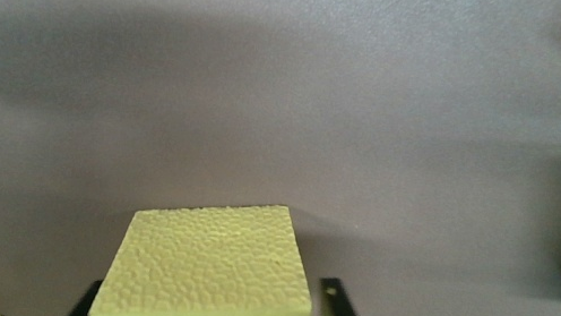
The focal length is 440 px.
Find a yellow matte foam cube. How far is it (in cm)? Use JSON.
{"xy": [200, 312], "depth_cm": 11.1}
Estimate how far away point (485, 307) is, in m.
0.178
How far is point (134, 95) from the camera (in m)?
0.153
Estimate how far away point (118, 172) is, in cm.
16.1
